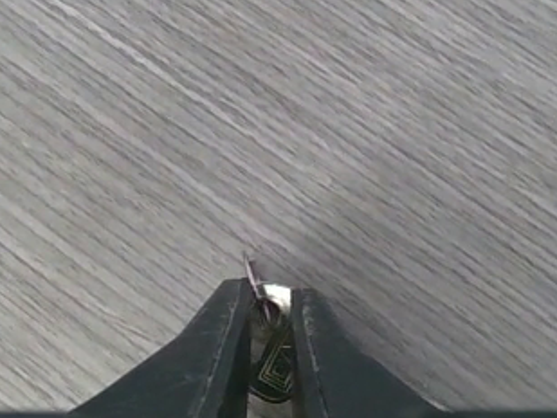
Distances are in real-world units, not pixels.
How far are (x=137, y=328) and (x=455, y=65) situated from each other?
0.094 metres

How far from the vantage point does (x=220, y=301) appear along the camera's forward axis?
13.3cm

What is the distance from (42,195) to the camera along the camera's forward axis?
16.4 cm

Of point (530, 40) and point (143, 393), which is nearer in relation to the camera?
point (143, 393)

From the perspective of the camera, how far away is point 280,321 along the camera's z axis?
15.3cm

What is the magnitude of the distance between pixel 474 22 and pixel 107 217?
0.318ft

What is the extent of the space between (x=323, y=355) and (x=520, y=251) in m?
0.071

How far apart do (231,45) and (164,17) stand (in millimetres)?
18

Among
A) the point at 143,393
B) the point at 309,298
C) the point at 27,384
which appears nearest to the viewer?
the point at 143,393

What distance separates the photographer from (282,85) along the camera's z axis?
16.6 centimetres

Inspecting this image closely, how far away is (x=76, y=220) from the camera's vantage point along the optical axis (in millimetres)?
162

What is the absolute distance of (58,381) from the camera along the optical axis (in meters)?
0.155

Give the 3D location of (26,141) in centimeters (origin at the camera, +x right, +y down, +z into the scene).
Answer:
(-6.0, -1.6, 16.7)

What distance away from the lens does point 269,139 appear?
0.536 ft

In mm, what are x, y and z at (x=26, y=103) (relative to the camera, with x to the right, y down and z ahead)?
(-60, -25, 169)

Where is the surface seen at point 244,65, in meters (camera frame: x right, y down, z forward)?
(-0.008, -0.034, 0.168)

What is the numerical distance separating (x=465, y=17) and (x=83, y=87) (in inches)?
3.62

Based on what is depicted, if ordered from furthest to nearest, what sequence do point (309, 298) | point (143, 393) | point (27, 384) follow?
point (27, 384) → point (309, 298) → point (143, 393)

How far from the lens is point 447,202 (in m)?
0.158

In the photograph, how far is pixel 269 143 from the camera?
0.535 feet

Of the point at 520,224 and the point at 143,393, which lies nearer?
the point at 143,393

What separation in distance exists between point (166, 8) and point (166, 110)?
26 millimetres
